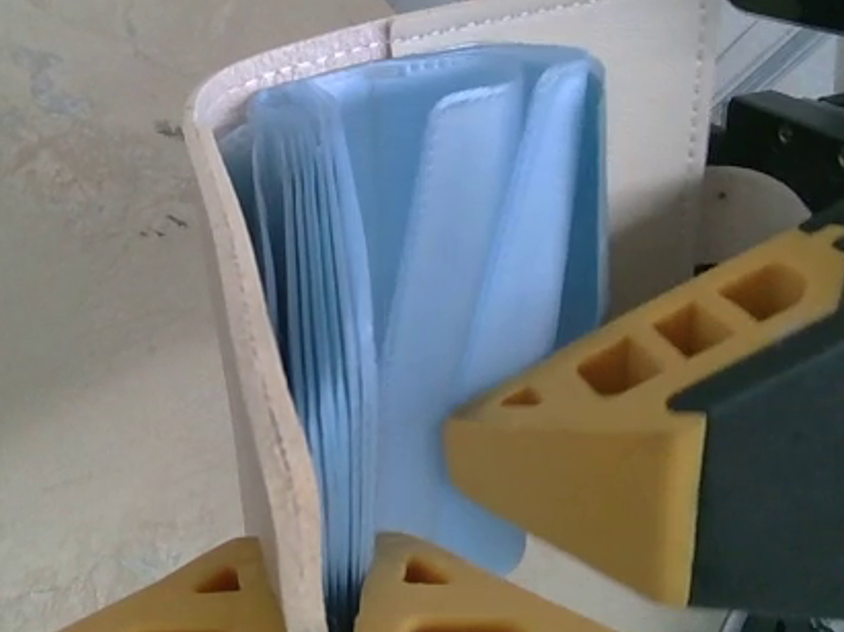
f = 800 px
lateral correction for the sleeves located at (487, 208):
Right.
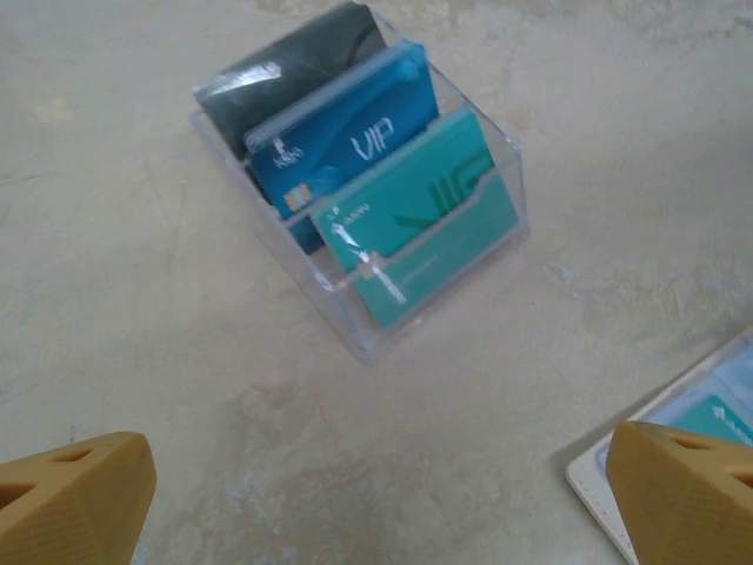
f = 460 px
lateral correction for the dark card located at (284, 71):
Left.
